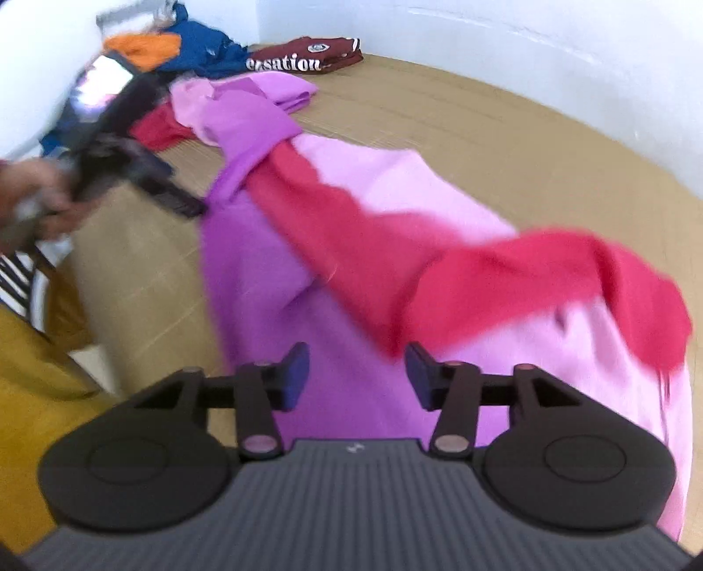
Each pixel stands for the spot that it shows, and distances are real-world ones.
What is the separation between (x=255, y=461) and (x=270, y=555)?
2.5 centimetres

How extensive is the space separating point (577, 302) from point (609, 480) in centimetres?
24.4

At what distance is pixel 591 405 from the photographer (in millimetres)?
66

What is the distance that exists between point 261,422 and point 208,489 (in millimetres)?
24

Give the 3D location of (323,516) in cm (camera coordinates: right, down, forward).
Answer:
(-0.5, 3.4, 4.3)

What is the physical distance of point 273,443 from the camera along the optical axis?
0.202 ft

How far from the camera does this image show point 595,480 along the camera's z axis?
0.04m

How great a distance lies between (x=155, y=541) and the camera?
0.107ft

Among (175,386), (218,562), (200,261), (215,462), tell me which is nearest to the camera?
(218,562)

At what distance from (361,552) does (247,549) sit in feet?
0.05

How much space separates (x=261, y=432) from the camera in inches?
2.57

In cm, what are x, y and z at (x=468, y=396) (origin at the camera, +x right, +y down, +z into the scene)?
(2.9, 2.5, 8.1)

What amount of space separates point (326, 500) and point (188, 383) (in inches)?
2.32

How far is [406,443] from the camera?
0.201ft

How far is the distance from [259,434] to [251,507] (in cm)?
2.2

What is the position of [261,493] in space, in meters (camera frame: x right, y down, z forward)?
(-0.017, 0.033, 0.047)

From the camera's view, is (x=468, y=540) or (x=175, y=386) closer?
(x=468, y=540)

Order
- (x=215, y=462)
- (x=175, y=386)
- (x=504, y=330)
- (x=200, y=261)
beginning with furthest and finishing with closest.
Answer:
(x=200, y=261), (x=504, y=330), (x=175, y=386), (x=215, y=462)

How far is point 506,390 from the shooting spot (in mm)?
91

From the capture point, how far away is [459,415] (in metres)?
0.07

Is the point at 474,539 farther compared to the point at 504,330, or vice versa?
the point at 504,330

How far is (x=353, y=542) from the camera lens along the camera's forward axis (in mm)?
38

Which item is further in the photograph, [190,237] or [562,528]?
[190,237]
